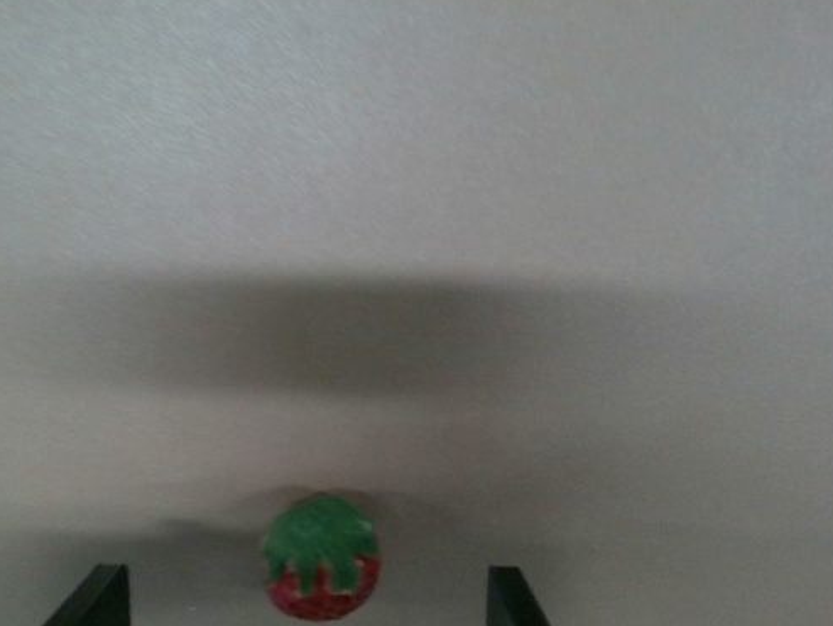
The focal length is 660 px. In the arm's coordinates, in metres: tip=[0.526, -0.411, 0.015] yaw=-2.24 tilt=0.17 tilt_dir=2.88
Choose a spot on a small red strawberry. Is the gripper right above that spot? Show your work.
Small red strawberry: pixel (320, 549)
Where the gripper would land: (308, 585)
Error right in the picture ≈ 0.004 m
Error up in the picture ≈ 0.010 m
Picture right, in the arm's axes = (cos(yaw), sin(yaw)) = (cos(-2.24), sin(-2.24)) = (-0.620, -0.784)
Picture up, in the arm's axes = (-sin(yaw), cos(yaw)) = (0.784, -0.620)
Move = error right × picture right + error up × picture up = 0.004 × (-0.620, -0.784) + 0.010 × (0.784, -0.620) = (0.005, -0.009) m
Goal = tip + move = (0.526, -0.411) + (0.005, -0.009) = (0.531, -0.420) m
Length of the move = √(0.005² + (-0.009)²) = 0.010 m
Lined up (within 0.02 m)? 0.010 < 0.02, so yes
